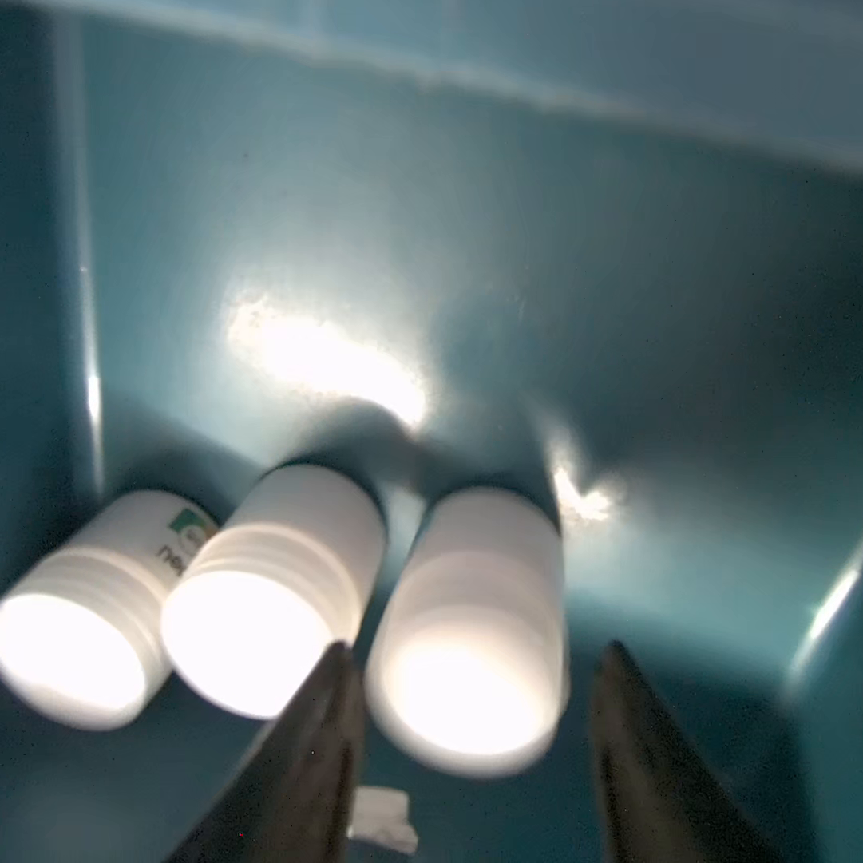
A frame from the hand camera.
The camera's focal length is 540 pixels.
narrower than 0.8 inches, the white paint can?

Nope.

